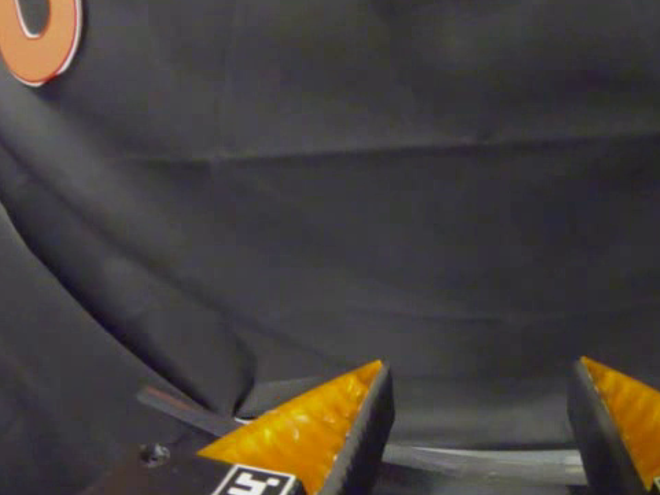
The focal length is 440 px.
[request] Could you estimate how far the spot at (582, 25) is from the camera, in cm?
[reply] It's about 23.6 cm away.
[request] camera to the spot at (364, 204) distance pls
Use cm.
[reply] It's roughly 45.5 cm from the lens.
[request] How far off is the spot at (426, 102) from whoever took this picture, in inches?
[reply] Close to 13.2 in.
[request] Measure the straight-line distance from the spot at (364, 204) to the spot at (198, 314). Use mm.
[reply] The distance is about 535 mm.
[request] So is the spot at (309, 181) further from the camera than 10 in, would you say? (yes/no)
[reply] yes
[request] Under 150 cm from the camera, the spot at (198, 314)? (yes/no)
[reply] yes
